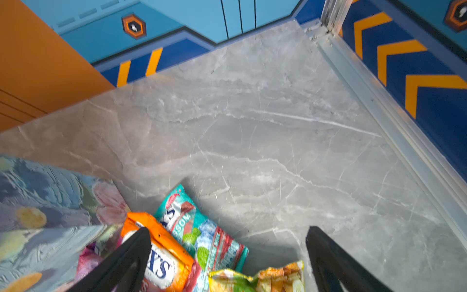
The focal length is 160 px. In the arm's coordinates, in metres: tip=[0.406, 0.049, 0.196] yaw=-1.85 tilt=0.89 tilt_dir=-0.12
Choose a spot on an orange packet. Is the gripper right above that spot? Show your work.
Orange packet: at (171, 262)
Where the gripper would land: (250, 226)
Offset right in the picture ≈ -0.105 m
Offset up in the picture ≈ -0.043 m
Picture right, in the arm's axes = (cos(yaw), sin(yaw)) = (cos(-1.85), sin(-1.85)) = (-0.276, -0.961)
Picture up, in the arm's axes = (-sin(yaw), cos(yaw)) = (0.961, -0.276)
Move = offset right * picture right + offset up * picture up = -0.105 * (-0.276, -0.961) + (-0.043) * (0.961, -0.276) = (-0.012, 0.113) m
New position = tip + move = (0.406, 0.049) + (-0.012, 0.113) = (0.394, 0.162) m
Length of the move = sqrt((-0.012)^2 + 0.113^2) = 0.114 m
Lined up (within 0.02 m)? 0.114 >= 0.02, so no
